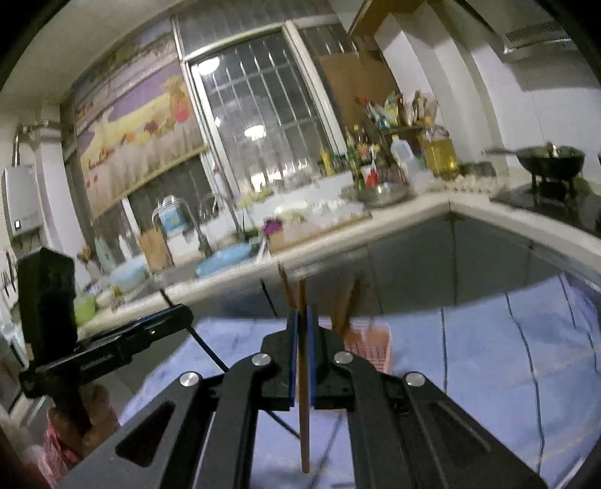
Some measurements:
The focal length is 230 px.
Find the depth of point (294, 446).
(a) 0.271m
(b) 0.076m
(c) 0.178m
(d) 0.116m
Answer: (a)
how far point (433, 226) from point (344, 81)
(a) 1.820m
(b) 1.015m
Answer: (b)
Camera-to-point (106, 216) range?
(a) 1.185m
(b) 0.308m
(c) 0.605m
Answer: (a)
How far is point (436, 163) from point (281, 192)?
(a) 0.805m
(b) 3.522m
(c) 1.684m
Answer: (a)
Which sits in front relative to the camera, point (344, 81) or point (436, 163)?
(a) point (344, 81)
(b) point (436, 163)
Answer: (b)
